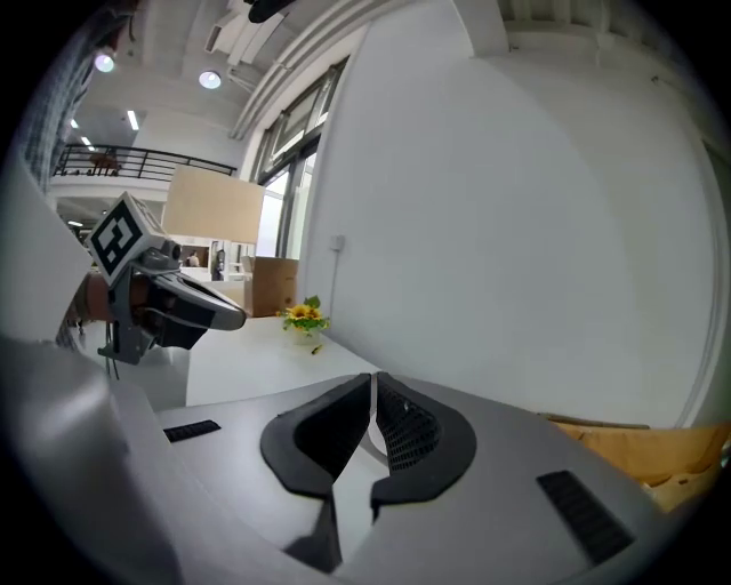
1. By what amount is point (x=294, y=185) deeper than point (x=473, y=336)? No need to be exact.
1271 millimeters behind.
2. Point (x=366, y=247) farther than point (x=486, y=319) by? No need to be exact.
Estimated 306 millimeters.
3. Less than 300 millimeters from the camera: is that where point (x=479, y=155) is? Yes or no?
No.
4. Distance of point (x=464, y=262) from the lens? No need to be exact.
Somewhere near 563 millimeters.
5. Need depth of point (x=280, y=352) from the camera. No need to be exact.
It's roughly 621 millimeters from the lens.
